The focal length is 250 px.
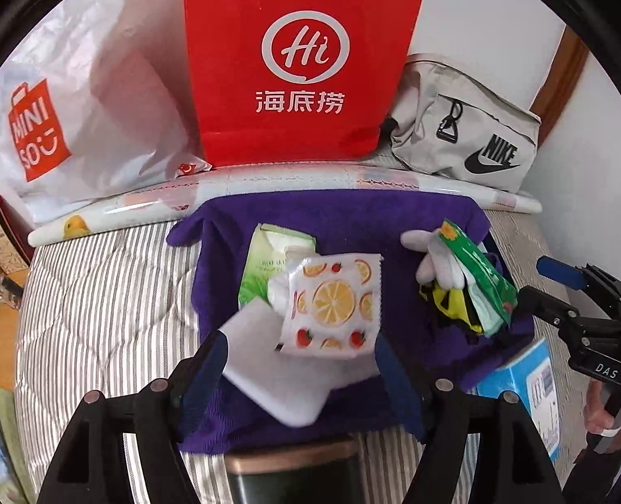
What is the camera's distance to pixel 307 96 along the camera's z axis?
23.4cm

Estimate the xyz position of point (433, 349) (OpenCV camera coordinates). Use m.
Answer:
(0.117, 0.090, 0.205)

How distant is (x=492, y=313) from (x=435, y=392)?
185 mm

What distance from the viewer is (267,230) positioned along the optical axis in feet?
0.69

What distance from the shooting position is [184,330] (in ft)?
0.62

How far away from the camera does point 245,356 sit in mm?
138

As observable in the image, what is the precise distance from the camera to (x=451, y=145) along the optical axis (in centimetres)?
28.7

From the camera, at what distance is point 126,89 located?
0.475 ft

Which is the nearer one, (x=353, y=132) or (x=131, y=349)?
(x=131, y=349)

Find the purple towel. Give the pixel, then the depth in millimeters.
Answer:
(347, 218), 255 millimeters

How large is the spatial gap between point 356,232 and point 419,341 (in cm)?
12.6

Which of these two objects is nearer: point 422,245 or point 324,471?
point 324,471

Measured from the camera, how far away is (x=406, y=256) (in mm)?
256

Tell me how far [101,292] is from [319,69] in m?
0.32

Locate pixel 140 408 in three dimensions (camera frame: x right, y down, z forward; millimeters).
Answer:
(-52, 47, 53)

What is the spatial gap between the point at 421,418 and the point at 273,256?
0.16 m

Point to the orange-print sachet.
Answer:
(333, 306)

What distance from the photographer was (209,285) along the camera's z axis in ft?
0.58

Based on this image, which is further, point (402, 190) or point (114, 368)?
point (402, 190)
